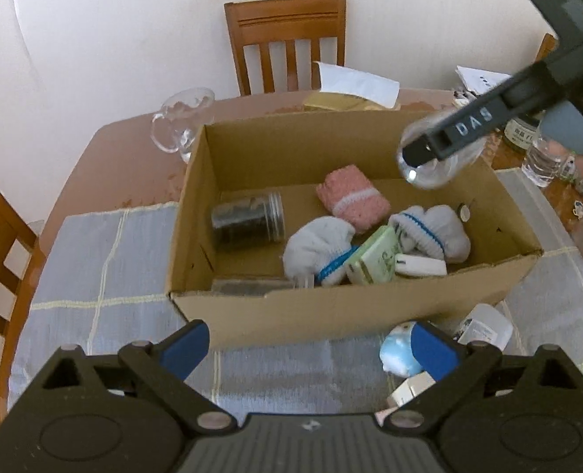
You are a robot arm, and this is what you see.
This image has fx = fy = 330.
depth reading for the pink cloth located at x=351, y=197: 34.4 centimeters
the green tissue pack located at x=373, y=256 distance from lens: 27.9 centimeters
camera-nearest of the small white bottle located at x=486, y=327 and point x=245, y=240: The small white bottle located at x=486, y=327
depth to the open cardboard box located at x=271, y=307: 20.9 centimeters
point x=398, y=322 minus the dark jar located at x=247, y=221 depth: -6.7 centimeters
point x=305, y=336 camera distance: 26.0 centimeters
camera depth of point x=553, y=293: 28.6 centimeters
